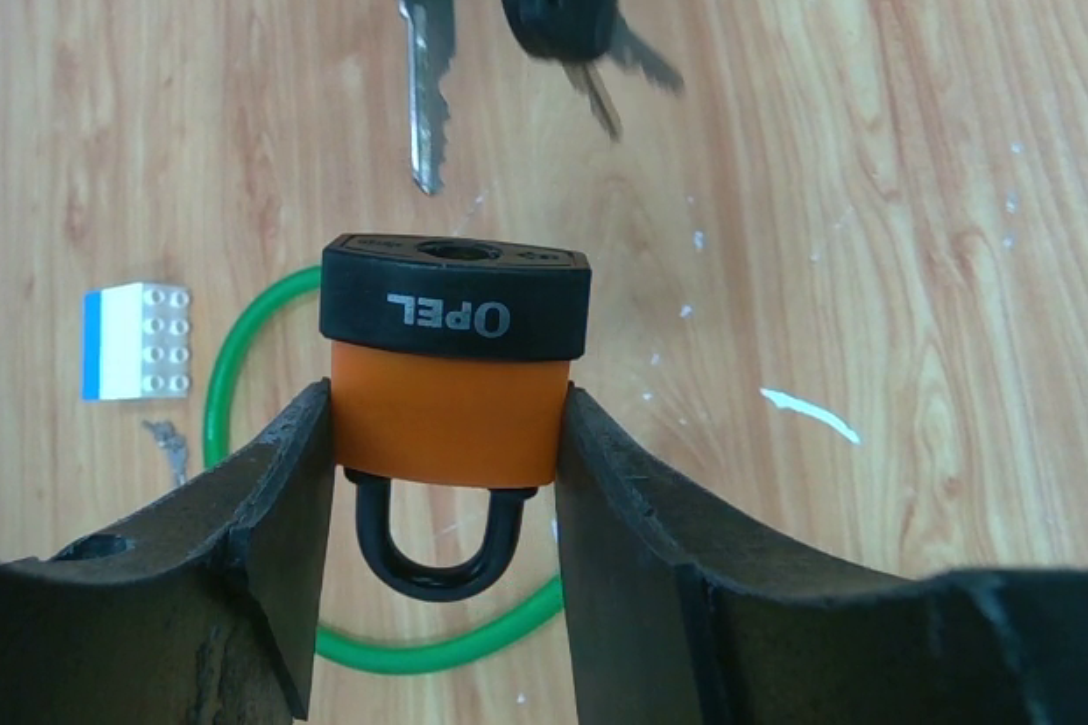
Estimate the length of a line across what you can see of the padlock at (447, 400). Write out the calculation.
Physical size ≈ 6.8 cm
Edge pixels: (435, 599), (458, 239)
Apparent size = sqrt((458 - 435)^2 + (599 - 239)^2) = 361 px
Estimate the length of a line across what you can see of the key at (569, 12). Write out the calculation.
Physical size ≈ 1.9 cm
Edge pixels: (505, 14), (617, 12)
Apparent size = sqrt((617 - 505)^2 + (14 - 12)^2) = 112 px
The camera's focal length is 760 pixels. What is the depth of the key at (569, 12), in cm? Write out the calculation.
Distance from the camera = focal length * physical size / apparent size = 760 * 1.9 / 112 = 12.9 cm
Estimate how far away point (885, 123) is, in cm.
24.6
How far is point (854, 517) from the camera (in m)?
0.24
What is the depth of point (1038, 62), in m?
0.23
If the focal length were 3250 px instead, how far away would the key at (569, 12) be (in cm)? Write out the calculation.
Distance from the camera = focal length * physical size / apparent size = 3250 * 1.9 / 112 = 55.1 cm
